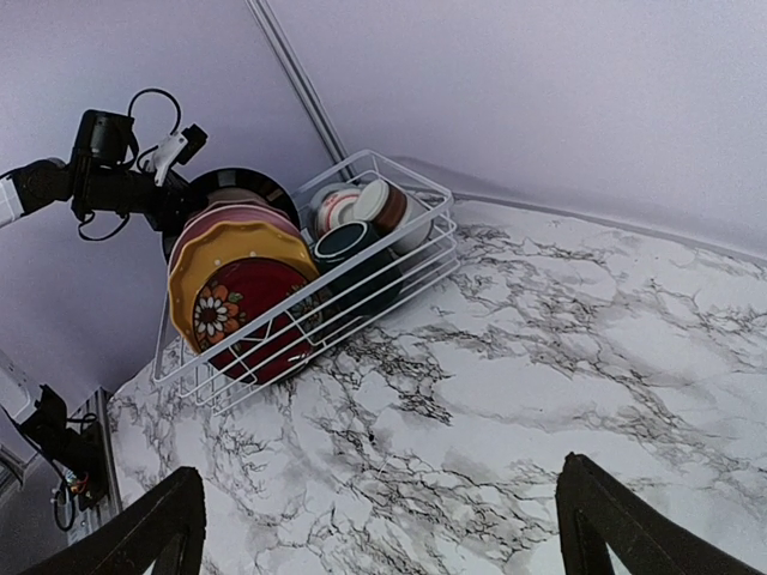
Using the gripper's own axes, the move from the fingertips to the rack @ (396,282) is 2.5 cm to the right, 12.7 cm down and 37.6 cm forward.
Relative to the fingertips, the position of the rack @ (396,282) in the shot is higher.
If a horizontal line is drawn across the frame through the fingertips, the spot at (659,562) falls below it.
